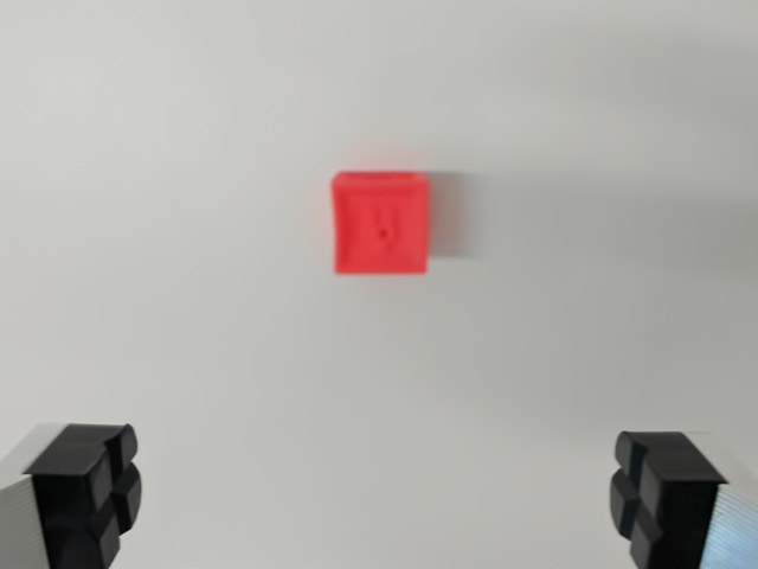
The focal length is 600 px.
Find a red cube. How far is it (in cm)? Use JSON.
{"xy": [380, 206], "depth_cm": 33.4}
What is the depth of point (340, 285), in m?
0.394
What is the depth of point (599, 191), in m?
0.378
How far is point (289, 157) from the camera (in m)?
0.371
